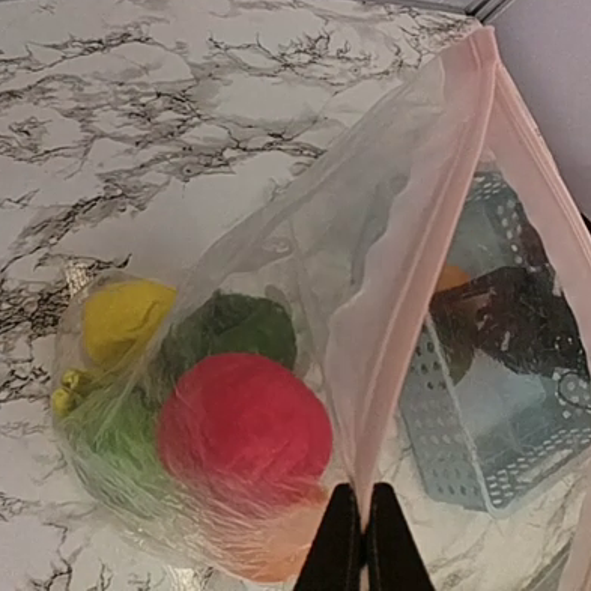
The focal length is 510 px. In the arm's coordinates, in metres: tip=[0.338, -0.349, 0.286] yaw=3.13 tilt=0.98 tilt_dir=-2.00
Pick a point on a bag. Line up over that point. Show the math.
Bag: pixel (221, 399)
Where the gripper would land: (208, 477)
Gap right in the picture: about 0.001 m
Gap up in the picture: about 0.033 m
Picture right, in the arm's axes = (cos(yaw), sin(yaw)) = (cos(3.13), sin(3.13)) = (-1.000, 0.012)
Picture up, in the arm's axes = (-sin(yaw), cos(yaw)) = (-0.012, -1.000)
Move = gap right * picture right + gap up * picture up = 0.001 * (-1.000, 0.012) + 0.033 * (-0.012, -1.000) = (-0.001, -0.033) m
Goal = tip + move = (0.338, -0.349) + (-0.001, -0.033) = (0.337, -0.382) m
Length of the move = sqrt((-0.001)^2 + (-0.033)^2) = 0.033 m
Lined up before moving (within 0.02 m)? 0.033 >= 0.02, so no
